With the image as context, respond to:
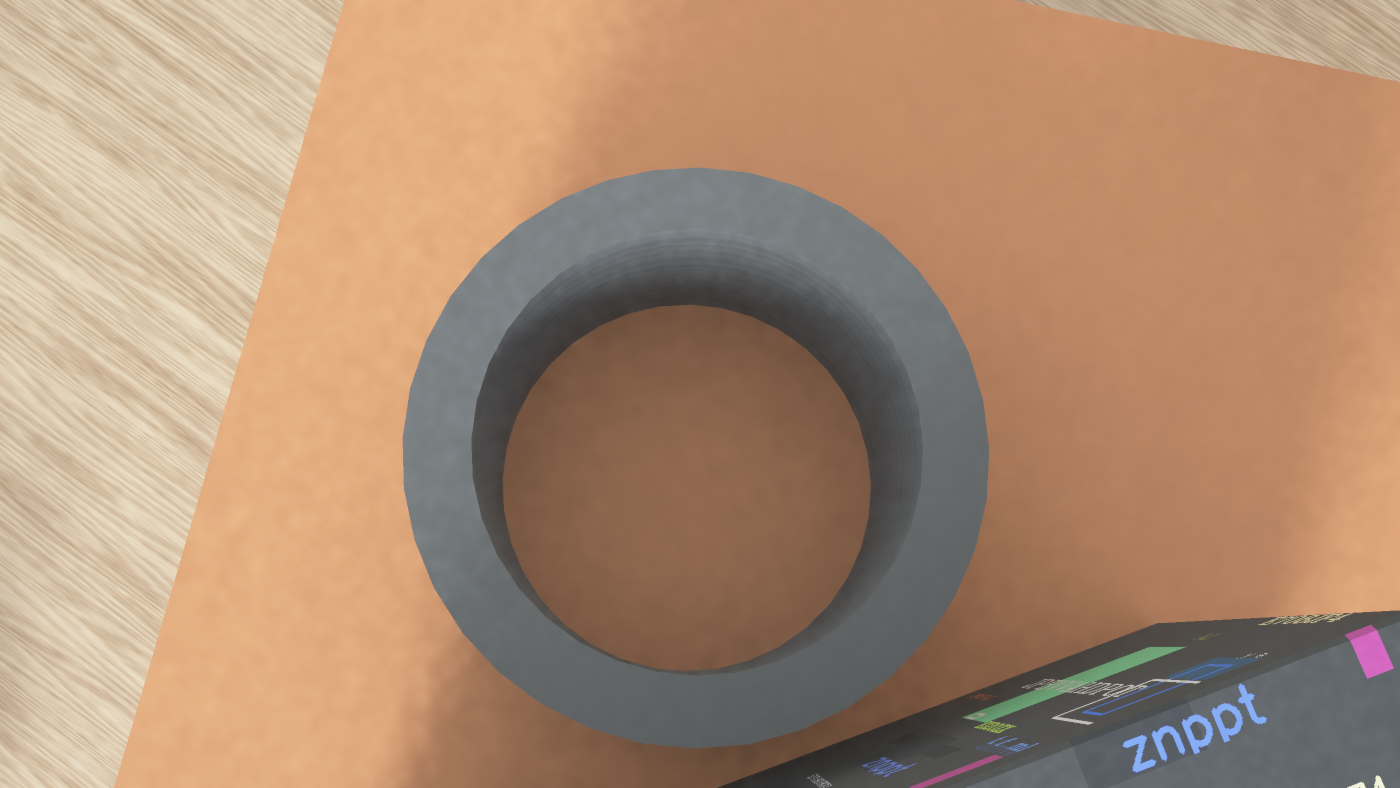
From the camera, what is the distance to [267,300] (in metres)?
0.257

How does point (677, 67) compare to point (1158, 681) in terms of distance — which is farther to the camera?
point (677, 67)

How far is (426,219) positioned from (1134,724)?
17.3 cm

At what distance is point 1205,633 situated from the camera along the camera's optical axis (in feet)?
0.701

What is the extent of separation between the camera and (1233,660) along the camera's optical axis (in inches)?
7.01

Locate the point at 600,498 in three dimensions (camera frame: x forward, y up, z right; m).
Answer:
(0.252, -0.021, -0.020)

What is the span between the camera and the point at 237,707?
0.240 meters

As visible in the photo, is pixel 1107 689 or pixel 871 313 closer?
pixel 1107 689

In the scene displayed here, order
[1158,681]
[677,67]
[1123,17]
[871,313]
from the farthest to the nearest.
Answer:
[1123,17]
[677,67]
[871,313]
[1158,681]

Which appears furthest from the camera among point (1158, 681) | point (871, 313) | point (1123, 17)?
point (1123, 17)

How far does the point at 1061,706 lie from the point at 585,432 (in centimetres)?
11.0

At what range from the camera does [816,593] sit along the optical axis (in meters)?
0.250

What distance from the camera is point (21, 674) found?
2.203 feet

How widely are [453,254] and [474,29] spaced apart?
52 millimetres

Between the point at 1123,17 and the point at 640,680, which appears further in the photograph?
the point at 1123,17

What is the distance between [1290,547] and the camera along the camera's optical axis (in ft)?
0.842

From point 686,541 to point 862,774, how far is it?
70 millimetres

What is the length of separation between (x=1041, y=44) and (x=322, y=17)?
0.594 m

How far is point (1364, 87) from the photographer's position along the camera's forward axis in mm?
279

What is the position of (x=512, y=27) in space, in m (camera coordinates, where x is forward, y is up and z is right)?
(0.272, 0.081, -0.042)

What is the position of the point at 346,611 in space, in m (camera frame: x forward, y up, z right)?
(0.245, -0.043, -0.070)

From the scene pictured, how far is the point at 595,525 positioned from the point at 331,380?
6.2 cm

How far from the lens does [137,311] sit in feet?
2.349
